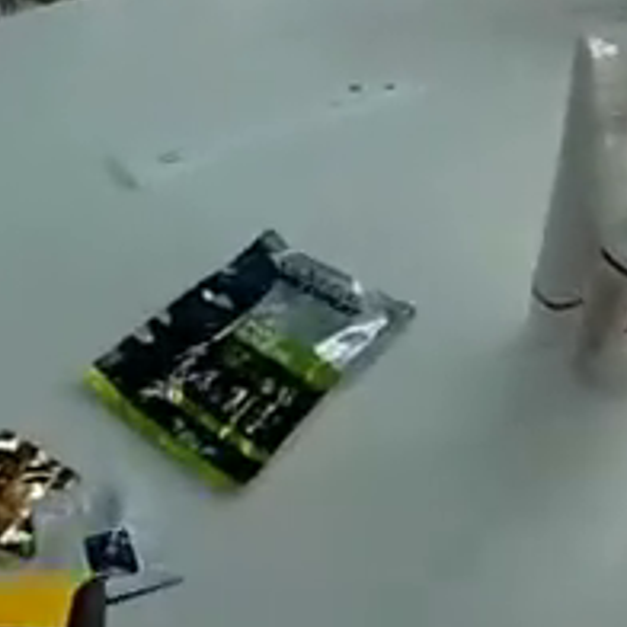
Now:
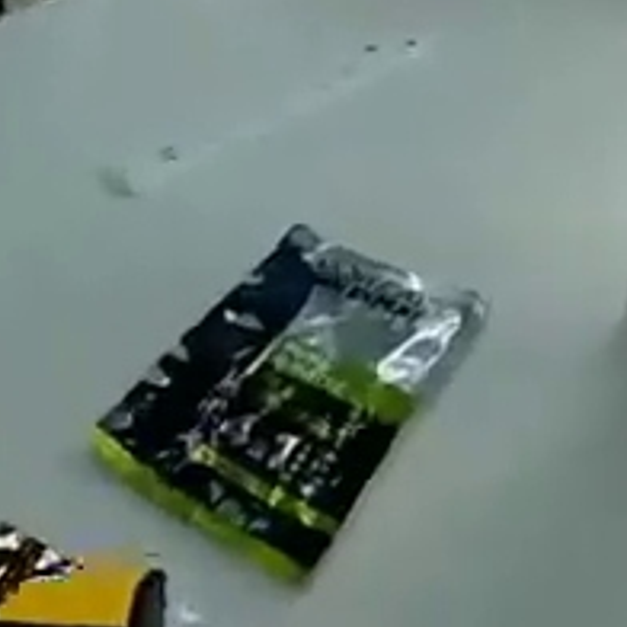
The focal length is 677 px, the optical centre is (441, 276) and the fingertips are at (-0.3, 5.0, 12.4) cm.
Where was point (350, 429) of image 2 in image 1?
[289, 390]
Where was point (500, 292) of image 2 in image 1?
[425, 302]
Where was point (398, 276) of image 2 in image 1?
[344, 281]
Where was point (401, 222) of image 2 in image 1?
[360, 235]
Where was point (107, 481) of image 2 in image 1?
[93, 406]
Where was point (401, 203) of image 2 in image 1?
[363, 219]
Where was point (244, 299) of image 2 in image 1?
[220, 283]
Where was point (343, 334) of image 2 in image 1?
[294, 319]
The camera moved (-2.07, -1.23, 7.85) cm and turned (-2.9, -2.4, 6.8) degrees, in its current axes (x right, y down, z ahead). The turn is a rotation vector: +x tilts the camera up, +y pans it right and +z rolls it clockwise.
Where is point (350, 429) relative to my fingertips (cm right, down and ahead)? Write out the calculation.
In image 1: (289, 390)
Lens distortion: small
Corrected for the turn = (289, 390) rotated by (2.9, 2.4, -6.8) degrees = (332, 370)
Parallax in y = 370 - 429 = -59 px
Pixels from centre = 370 - 276 = 94 px
Depth = (focal length * move down - pixels from centre * move ahead) / parallax = (677 * (-1.23) - 94 * 7.85) / (-59) = (-832.71 - 737.9) / (-59) = -1570.61 / (-59) = 26.6 cm
Right of the camera ≈ -3.7 cm
Down from the camera ≈ 6.2 cm
From the fingertips = (right, down, depth) - fingertips = (-3.7, 6.2, 26.6) - (-0.3, 5.0, 12.4) = (-3.4, 1.2, 14.2) cm
Would the fingertips close on that exact spot? no
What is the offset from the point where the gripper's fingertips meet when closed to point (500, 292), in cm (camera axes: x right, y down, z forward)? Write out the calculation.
In image 1: (425, 302)
Lens distortion: small
Corrected for the turn = (425, 302) rotated by (2.9, 2.4, -6.8) degrees = (454, 268)
Parallax in x = 454 - 500 = -46 px
Pixels from centre = 454 - 441 = 13 px
Depth = (focal length * move right - pixels from centre * move ahead) / parallax = (677 * (-2.07) - 13 * 7.85) / (-46) = (-1401.39 - 102.05) / (-46) = -1503.44 / (-46) = 32.7 cm
Right of the camera = (x - centre x) * depth / focal length = (500 - 441) * 32.7 / 677 = 2.8 cm
Down from the camera = (y - centre y) * depth / focal length = (292 - 276) * 32.7 / 677 = 0.8 cm
From the fingertips = (right, down, depth) - fingertips = (2.8, 0.8, 32.7) - (-0.3, 5.0, 12.4) = (3.1, -4.2, 20.3) cm
Would the fingertips close on that exact spot? no
